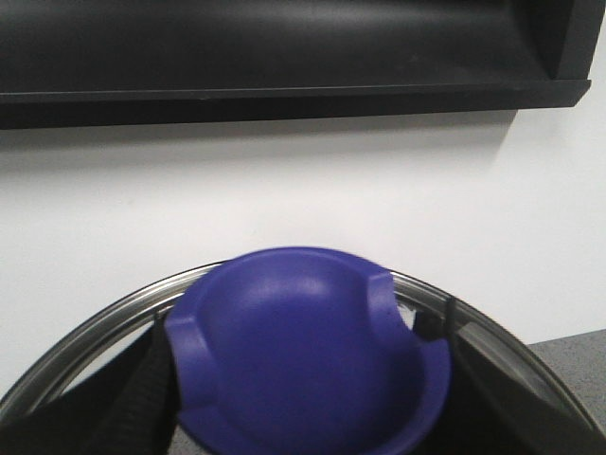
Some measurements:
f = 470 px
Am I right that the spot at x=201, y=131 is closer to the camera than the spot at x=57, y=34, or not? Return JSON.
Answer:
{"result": false}
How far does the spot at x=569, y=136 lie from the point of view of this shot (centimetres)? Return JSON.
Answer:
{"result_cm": 49.2}
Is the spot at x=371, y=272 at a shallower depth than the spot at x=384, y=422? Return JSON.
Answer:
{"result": false}
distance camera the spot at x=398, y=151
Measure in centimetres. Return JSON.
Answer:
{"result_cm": 44.5}
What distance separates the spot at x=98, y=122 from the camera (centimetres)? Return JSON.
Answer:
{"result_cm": 30.3}
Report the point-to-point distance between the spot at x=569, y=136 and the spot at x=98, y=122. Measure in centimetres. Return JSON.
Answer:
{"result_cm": 45.2}
